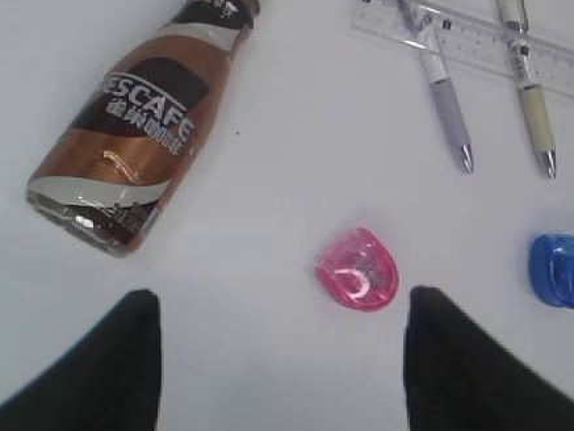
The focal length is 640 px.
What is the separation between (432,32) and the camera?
0.37 m

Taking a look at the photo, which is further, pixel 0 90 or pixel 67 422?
pixel 0 90

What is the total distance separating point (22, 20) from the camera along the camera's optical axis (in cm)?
33.0

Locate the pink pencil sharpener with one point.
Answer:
[357,271]

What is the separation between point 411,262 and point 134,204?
0.537ft

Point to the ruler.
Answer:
(474, 38)

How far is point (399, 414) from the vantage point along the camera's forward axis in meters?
0.36

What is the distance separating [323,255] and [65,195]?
0.476 ft

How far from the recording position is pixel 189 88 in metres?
0.29

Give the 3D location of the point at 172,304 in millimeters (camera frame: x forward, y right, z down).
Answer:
(337, -59, 46)

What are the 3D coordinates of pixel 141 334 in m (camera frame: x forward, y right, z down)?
(0.104, -0.023, 0.019)

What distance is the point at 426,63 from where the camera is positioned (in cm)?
37.1

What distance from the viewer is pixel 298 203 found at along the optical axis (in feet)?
1.16

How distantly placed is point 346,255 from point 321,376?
2.58 inches

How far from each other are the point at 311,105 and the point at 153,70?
0.339 ft

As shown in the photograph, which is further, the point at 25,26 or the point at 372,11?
the point at 372,11

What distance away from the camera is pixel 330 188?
359 millimetres

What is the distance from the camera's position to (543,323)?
380 millimetres

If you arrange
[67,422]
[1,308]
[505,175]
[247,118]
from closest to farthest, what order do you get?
1. [67,422]
2. [1,308]
3. [247,118]
4. [505,175]
